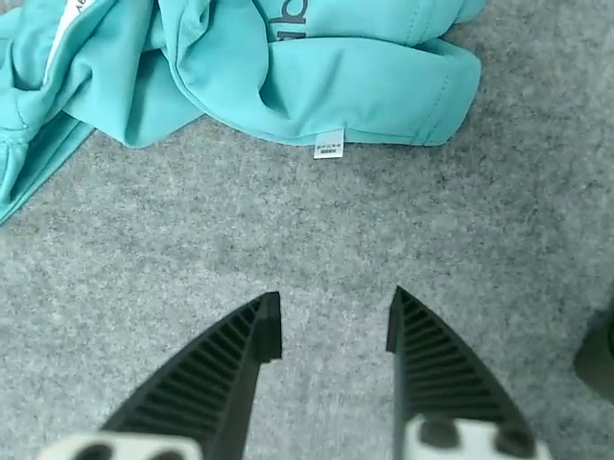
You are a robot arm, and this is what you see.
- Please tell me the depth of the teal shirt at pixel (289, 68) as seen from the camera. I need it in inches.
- 7.1 inches
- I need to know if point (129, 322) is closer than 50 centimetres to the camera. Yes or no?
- Yes
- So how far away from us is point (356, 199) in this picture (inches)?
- 8.5 inches
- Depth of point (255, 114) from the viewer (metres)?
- 0.180 metres
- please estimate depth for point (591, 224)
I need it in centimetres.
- 21.3 centimetres
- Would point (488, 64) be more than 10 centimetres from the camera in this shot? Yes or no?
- Yes
